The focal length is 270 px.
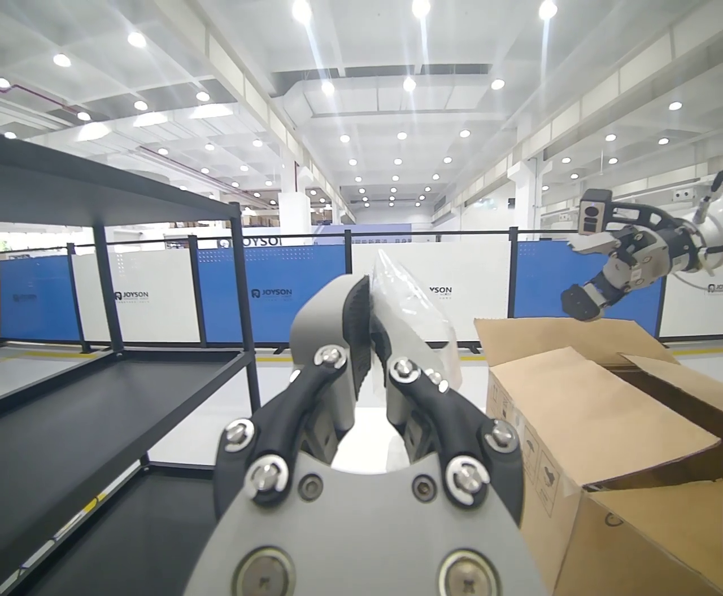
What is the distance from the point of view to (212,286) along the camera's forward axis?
8.300 ft

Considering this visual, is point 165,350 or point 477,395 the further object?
point 477,395

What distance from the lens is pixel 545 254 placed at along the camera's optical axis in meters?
2.354

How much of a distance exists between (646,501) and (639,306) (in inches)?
125.07

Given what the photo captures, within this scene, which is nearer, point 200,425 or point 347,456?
point 347,456

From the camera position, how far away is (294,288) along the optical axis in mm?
2497

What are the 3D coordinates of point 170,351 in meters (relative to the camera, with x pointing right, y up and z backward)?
(-0.500, -0.135, -0.661)

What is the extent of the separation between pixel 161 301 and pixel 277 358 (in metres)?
1.298

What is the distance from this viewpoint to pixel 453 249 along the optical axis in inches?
93.94

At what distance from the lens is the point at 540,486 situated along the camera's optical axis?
248 millimetres

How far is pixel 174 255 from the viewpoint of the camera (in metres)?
2.495

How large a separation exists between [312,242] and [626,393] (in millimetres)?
2549

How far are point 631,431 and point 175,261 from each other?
3117 mm

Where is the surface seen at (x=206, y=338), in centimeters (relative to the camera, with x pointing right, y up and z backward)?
(-159.0, -39.6, -259.7)

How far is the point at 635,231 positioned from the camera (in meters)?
0.289

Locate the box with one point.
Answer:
(588,411)

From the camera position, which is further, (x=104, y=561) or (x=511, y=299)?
(x=511, y=299)

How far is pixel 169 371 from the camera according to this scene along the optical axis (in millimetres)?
570

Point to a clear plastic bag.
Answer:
(409, 317)
